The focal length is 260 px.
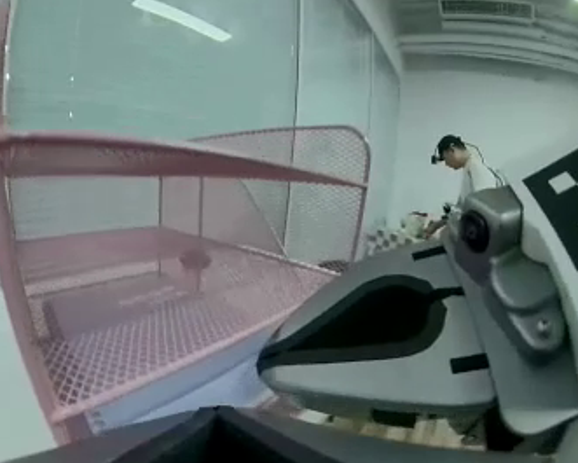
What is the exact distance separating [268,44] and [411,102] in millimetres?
2293

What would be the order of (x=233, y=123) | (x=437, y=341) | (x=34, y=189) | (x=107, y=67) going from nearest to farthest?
1. (x=437, y=341)
2. (x=34, y=189)
3. (x=107, y=67)
4. (x=233, y=123)

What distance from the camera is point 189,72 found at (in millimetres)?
681

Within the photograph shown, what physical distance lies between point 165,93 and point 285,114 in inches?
22.32

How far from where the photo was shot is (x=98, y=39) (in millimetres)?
452

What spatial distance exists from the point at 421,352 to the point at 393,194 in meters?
2.895

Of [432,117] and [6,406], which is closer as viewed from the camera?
[6,406]

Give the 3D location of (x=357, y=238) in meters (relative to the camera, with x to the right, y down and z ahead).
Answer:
(0.059, 0.005, 0.236)

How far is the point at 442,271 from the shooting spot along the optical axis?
12.9 centimetres

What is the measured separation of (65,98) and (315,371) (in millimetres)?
674

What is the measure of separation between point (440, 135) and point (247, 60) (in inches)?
95.75

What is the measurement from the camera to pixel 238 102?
86.2 centimetres

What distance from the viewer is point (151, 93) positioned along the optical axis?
595 millimetres

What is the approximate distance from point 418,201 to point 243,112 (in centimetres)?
230.6

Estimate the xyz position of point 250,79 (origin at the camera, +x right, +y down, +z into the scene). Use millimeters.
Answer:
(-110, -540, 891)

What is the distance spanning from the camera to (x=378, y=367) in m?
0.102

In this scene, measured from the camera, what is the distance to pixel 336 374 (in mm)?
106

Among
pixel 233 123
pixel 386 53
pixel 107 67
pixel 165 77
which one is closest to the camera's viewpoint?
pixel 107 67

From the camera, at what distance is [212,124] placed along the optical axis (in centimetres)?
78.4

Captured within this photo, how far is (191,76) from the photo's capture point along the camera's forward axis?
0.689 metres

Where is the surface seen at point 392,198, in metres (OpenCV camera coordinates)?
(1.054, -0.347, 2.790)

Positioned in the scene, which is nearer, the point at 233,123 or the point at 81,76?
the point at 81,76

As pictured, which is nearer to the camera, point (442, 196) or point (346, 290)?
point (346, 290)
